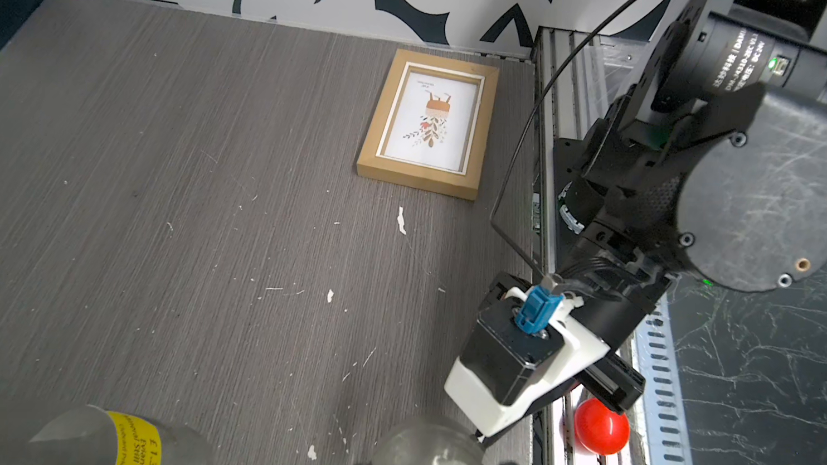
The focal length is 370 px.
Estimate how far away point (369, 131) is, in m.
0.444
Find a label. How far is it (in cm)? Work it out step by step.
Pixel: (138, 460)
Edges: (117, 458), (162, 455)
Span in the image = sqrt((162 - 117)^2 + (458 - 455)^2) = 45 px
Actual span: about 2.8 cm
Depth = focal length * actual span / span in the image = 370 * 2.8 / 45 = 23.0 cm
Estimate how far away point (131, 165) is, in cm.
42.4
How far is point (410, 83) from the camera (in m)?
0.485
